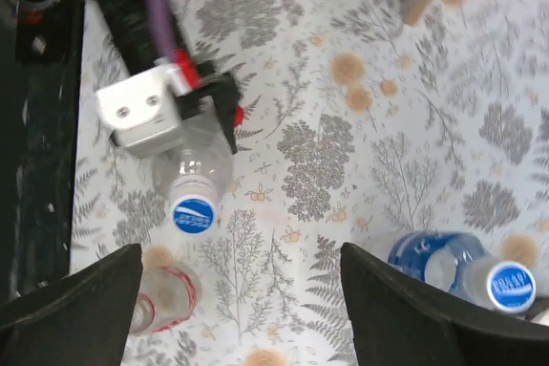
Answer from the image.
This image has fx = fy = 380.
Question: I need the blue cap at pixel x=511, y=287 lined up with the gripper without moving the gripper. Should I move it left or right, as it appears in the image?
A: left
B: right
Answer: A

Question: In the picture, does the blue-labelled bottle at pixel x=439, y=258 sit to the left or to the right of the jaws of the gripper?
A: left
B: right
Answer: B

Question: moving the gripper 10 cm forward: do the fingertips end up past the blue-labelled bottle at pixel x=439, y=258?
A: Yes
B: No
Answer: A

